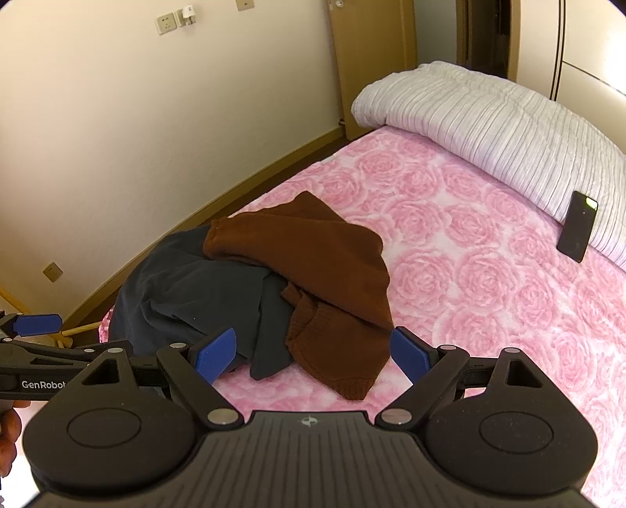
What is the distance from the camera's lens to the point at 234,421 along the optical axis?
0.055 metres

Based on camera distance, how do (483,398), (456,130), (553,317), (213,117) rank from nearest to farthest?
(483,398) < (553,317) < (456,130) < (213,117)

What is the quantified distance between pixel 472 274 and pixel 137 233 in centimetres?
124.3

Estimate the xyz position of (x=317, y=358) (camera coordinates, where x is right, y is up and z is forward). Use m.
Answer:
(0.006, -0.137, 0.416)

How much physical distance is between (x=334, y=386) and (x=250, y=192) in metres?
1.095

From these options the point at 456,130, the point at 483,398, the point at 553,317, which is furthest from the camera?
the point at 456,130

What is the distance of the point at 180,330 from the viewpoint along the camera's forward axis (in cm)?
36.7

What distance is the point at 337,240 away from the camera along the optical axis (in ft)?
1.666

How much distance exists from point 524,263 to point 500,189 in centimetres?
21.1

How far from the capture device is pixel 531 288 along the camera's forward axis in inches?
17.65

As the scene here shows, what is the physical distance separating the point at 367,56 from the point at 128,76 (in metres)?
1.121

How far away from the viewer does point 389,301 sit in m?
0.486

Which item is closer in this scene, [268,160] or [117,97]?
[117,97]

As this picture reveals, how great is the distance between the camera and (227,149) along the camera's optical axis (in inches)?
45.14

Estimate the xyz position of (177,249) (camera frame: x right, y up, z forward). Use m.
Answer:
(-0.272, 0.033, 0.534)

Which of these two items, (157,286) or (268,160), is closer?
(157,286)

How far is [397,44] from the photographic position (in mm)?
1221

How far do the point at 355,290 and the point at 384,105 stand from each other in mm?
583

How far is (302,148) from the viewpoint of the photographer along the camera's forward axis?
1356mm

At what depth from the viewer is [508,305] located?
443 mm

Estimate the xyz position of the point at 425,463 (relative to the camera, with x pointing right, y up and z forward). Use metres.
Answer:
(0.021, -0.036, 0.042)

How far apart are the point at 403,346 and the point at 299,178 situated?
2.024 feet

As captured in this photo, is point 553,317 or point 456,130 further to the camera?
point 456,130
